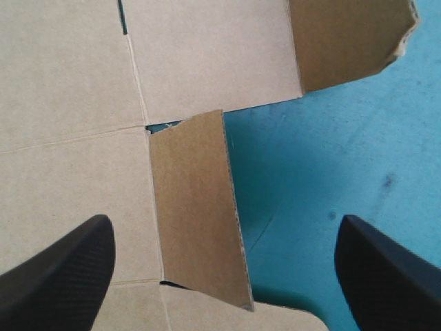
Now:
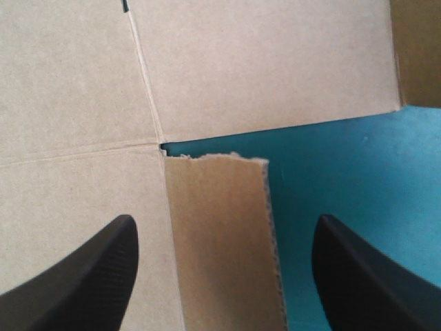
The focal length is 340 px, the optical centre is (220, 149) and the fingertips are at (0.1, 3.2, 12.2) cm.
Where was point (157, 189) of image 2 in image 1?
[142, 159]
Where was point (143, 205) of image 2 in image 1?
[131, 172]
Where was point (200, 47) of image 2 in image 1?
[176, 59]
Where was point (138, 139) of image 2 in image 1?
[129, 123]
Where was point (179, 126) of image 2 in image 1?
[160, 112]
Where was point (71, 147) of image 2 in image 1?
[73, 132]
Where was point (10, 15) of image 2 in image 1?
[31, 34]
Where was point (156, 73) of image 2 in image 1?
[145, 75]
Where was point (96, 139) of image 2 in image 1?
[95, 125]
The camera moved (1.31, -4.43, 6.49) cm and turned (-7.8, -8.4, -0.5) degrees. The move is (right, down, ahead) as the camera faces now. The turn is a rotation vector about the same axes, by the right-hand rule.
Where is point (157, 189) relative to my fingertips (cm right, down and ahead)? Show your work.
Same point in image 1: (142, 159)
Lens distortion: small
Corrected for the turn = (142, 159) rotated by (7.8, 8.4, 0.5) degrees = (193, 112)
Parallax in y = 112 − 189 = -77 px
Pixels from centre = 112 − 149 = -37 px
Depth = (focal length × move down − pixels from centre × move ahead) ÷ parallax = (340 × (-4.43) − (-37) × 6.49) ÷ (-77) = (-1506.2 − (-240.13)) ÷ (-77) = -1266.07 ÷ (-77) = 16.4 cm
Right of the camera = (x − centre x) × depth ÷ focal length = (157 − 220) × 16.4 ÷ 340 = -3.0 cm
Down from the camera = (y − centre y) × depth ÷ focal length = (189 − 149) × 16.4 ÷ 340 = 1.9 cm
Offset = (right, down, depth) − fingertips = (-3.0, 1.9, 16.4) − (0.1, 3.2, 12.2) = (-3.1, -1.3, 4.2) cm
Between the fingers? no
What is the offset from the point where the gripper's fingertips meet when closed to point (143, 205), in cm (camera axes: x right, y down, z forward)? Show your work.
Same point in image 1: (131, 172)
Lens distortion: small
Corrected for the turn = (131, 172) rotated by (7.8, 8.4, 0.5) degrees = (183, 125)
Parallax in y = 125 − 205 = -80 px
Pixels from centre = 125 − 149 = -24 px
Depth = (focal length × move down − pixels from centre × move ahead) ÷ parallax = (340 × (-4.43) − (-24) × 6.49) ÷ (-80) = (-1506.2 − (-155.76)) ÷ (-80) = -1350.44 ÷ (-80) = 16.9 cm
Right of the camera = (x − centre x) × depth ÷ focal length = (143 − 220) × 16.9 ÷ 340 = -3.8 cm
Down from the camera = (y − centre y) × depth ÷ focal length = (205 − 149) × 16.9 ÷ 340 = 2.8 cm
Offset = (right, down, depth) − fingertips = (-3.8, 2.8, 16.9) − (0.1, 3.2, 12.2) = (-3.9, -0.4, 4.7) cm
Between the fingers? no
